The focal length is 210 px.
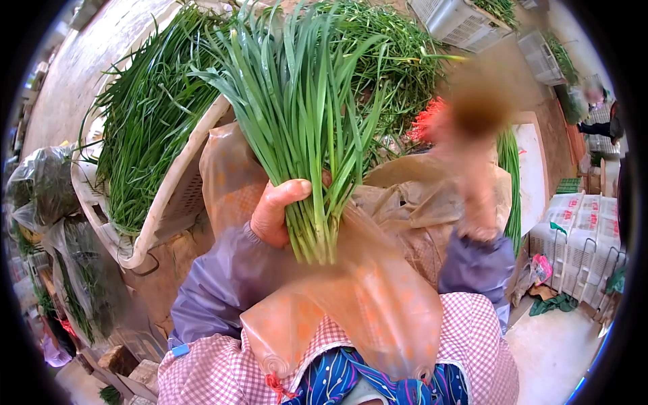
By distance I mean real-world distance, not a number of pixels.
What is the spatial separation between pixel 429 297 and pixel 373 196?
1.141 feet

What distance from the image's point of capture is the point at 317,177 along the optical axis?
221 millimetres

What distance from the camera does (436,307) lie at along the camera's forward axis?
189mm

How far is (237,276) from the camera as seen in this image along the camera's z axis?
0.226 m

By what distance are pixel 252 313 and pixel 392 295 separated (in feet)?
0.501

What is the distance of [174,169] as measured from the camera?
303 mm

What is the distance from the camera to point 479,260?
209 millimetres

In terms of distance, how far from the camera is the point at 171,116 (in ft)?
1.131

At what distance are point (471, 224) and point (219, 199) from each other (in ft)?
1.155

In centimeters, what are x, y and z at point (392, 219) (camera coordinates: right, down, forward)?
(16.8, 3.4, 44.3)

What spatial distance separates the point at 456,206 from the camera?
0.325 m

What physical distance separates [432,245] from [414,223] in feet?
0.191

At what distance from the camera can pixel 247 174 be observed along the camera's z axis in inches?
10.77

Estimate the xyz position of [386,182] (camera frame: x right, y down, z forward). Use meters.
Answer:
(0.193, -0.063, 0.563)

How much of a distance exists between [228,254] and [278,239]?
2.68 inches

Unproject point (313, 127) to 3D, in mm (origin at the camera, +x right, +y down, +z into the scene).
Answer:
(-5, -89, 227)

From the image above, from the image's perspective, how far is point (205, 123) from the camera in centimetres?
30.4

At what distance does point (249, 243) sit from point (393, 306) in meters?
0.183

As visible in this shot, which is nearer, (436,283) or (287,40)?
(287,40)
